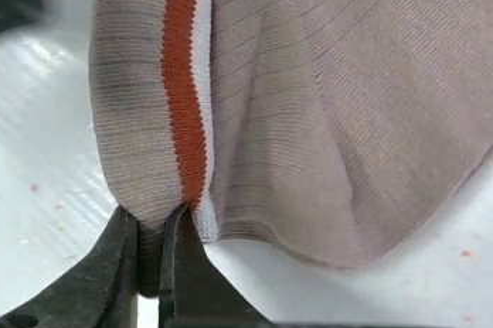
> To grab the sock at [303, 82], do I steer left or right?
right
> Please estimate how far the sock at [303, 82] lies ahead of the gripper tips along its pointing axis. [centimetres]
3.1
